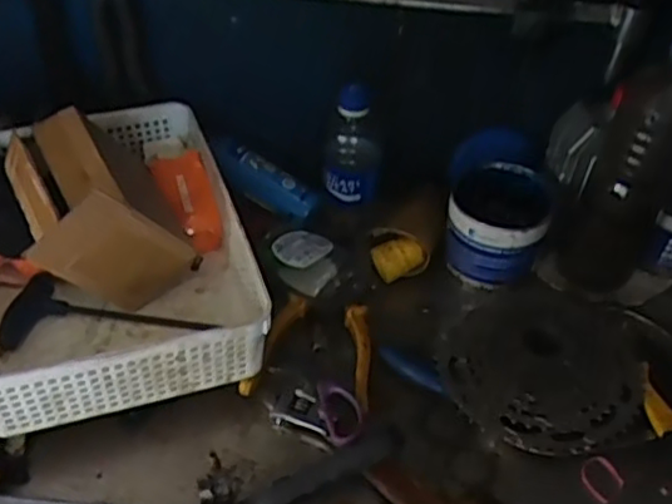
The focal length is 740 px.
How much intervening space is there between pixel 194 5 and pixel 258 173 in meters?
0.186

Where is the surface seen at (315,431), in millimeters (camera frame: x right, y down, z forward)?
(-18, 154, 632)

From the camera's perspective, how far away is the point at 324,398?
64.8 cm

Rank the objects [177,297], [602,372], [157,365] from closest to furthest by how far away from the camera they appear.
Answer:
1. [157,365]
2. [602,372]
3. [177,297]

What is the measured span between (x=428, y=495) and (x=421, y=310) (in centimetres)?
22.0

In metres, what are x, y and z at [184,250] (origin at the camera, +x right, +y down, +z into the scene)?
(-0.141, -0.002, 0.688)

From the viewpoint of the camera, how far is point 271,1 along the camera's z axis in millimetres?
701

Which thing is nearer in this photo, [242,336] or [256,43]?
[242,336]

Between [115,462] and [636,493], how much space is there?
0.432 m

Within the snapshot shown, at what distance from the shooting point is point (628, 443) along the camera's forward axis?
0.609 meters

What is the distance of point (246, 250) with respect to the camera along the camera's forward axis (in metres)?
0.655

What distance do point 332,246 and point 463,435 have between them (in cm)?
22.3

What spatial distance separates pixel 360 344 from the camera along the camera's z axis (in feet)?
2.283

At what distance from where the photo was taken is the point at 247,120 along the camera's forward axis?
82.5 centimetres

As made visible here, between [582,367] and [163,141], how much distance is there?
49.9 cm

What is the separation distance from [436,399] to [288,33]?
379mm

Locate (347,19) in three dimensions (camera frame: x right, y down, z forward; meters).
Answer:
(0.012, -0.229, 0.724)

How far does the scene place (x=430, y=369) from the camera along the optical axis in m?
0.659

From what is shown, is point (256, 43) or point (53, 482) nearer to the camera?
point (53, 482)

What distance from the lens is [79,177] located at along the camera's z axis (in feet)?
2.081

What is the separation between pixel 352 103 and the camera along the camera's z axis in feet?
2.408

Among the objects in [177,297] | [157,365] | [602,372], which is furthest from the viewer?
[177,297]

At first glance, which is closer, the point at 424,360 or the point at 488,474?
the point at 488,474
